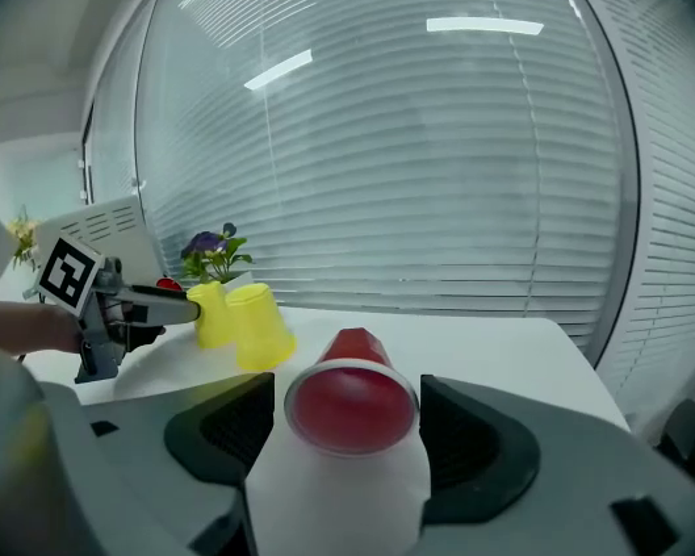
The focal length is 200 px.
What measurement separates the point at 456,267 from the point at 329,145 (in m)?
0.24

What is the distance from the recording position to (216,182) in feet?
1.07

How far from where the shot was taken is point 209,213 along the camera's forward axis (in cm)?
35.8

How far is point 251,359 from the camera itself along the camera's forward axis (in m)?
0.19

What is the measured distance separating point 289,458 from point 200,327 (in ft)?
0.66

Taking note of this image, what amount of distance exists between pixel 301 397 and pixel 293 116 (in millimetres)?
341

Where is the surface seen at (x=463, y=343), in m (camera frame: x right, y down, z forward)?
(0.126, 0.071, 0.194)

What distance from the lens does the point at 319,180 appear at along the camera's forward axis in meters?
0.26

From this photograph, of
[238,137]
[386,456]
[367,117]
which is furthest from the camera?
[238,137]

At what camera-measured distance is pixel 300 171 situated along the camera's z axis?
0.27 meters

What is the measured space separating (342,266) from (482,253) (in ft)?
0.64

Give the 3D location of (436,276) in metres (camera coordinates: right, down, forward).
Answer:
(0.121, -0.002, 0.256)

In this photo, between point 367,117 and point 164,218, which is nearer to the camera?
point 367,117

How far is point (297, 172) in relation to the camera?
0.27 m

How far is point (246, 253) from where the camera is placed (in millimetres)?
356

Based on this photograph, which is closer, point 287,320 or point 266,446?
point 266,446

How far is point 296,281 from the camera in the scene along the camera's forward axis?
33.6cm

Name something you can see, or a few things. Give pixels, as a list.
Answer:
- tipped red cup (351, 413)
